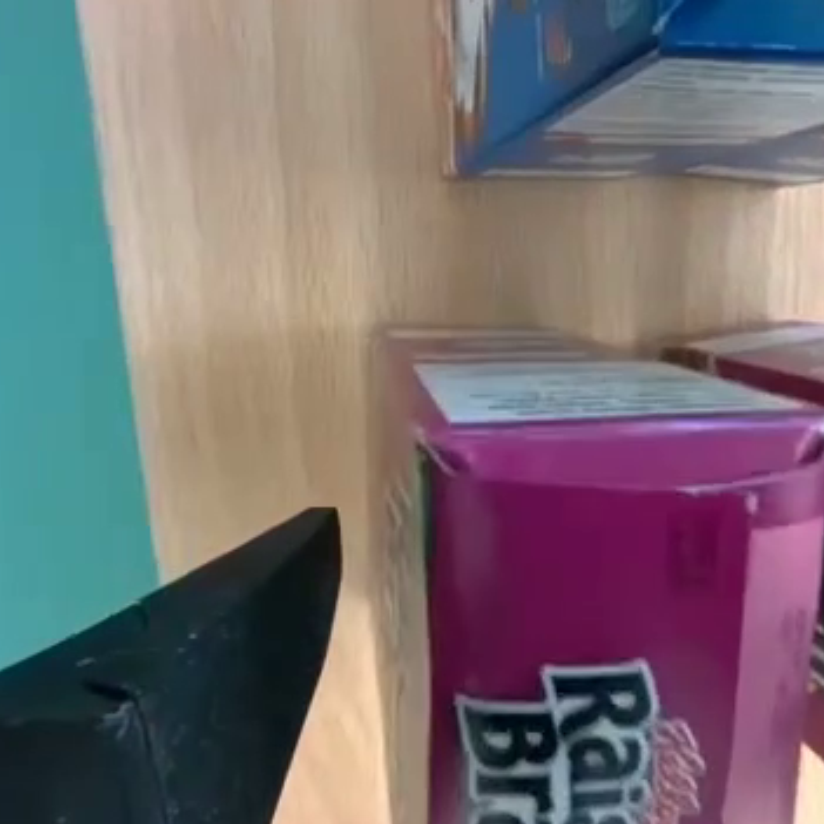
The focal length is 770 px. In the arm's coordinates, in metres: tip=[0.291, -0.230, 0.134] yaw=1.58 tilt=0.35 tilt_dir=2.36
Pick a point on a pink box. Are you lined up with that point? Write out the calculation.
Pink box: pixel (611, 585)
Going straight down, the gripper lands at: (595, 551)
Offset right in the picture ~ -0.011 m (as if seen from straight overhead; perspective puts the point's pixel right of the landing spot)
Offset up in the picture ~ 0.007 m (as if seen from straight overhead; perspective puts the point's pixel below the landing spot)
Picture right, in the arm's axes = (cos(yaw), sin(yaw)) = (cos(1.58), sin(1.58)) = (-0.009, 1.000)
Picture up, in the arm's axes = (-sin(yaw), cos(yaw)) = (-1.000, -0.009)
Move = offset right * picture right + offset up * picture up = -0.011 * (-0.009, 1.000) + 0.007 * (-1.000, -0.009) = (-0.007, -0.011) m
Goal = tip + move = (0.291, -0.230) + (-0.007, -0.011) = (0.284, -0.241) m
Length of the move = sqrt((-0.007)**2 + (-0.011)**2) = 0.013 m
Lined up (within 0.02 m)? 0.013 < 0.02, so yes
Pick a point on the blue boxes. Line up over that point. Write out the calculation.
Blue boxes: pixel (806, 85)
Going straight down, the gripper lands at: (595, 551)
Offset right in the picture ~ 0.015 m
Offset up in the picture ~ 0.058 m
Picture right, in the arm's axes = (cos(yaw), sin(yaw)) = (cos(1.58), sin(1.58)) = (-0.009, 1.000)
Picture up, in the arm's axes = (-sin(yaw), cos(yaw)) = (-1.000, -0.009)
Move = offset right * picture right + offset up * picture up = 0.015 * (-0.009, 1.000) + 0.058 * (-1.000, -0.009) = (-0.058, 0.014) m
Goal = tip + move = (0.291, -0.230) + (-0.058, 0.014) = (0.233, -0.216) m
Length of the move = sqrt((-0.058)**2 + 0.014**2) = 0.060 m
Lined up to begin with (within 0.02 m)? 0.060 >= 0.02, so no
